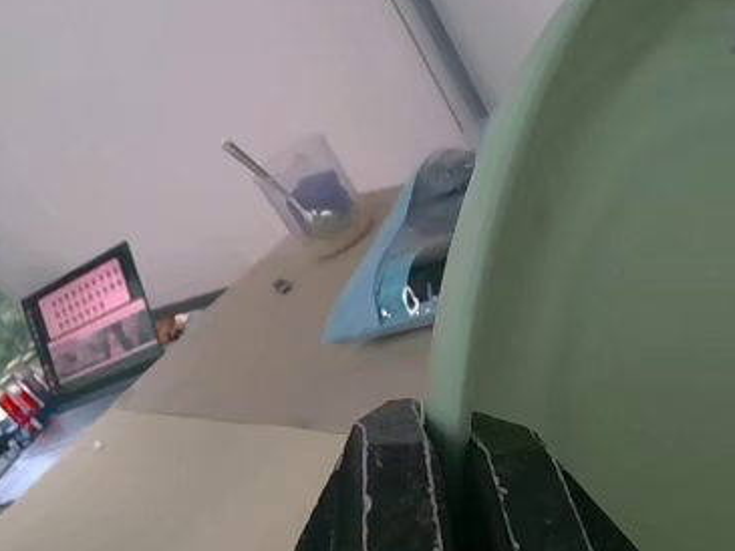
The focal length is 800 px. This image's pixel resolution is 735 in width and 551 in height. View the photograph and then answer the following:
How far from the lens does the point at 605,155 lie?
12.0 centimetres

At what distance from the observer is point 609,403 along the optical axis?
0.118 meters

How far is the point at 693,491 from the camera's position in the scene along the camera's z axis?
123 mm

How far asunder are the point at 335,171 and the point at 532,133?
2.540 feet

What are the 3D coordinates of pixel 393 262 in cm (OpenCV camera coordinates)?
(2.0, -0.9, 63.7)

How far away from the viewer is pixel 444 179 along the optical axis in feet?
2.257

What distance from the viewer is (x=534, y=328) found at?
0.111 metres

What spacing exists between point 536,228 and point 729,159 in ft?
0.155

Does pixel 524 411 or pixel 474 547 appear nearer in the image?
pixel 474 547

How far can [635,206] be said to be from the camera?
0.125 m

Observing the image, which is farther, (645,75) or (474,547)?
(645,75)

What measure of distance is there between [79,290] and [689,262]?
1239mm

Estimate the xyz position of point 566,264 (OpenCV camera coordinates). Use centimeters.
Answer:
(2.9, -0.1, 11.6)

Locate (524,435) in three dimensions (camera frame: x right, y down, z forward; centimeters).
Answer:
(1.6, 1.6, 8.0)

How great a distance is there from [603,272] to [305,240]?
2.569ft

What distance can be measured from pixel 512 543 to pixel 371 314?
0.553 m

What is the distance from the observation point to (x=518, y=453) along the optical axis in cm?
7.7

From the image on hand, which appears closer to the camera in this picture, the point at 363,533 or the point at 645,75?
the point at 363,533

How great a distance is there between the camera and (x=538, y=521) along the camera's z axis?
68 millimetres

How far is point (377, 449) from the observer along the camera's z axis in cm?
7.7
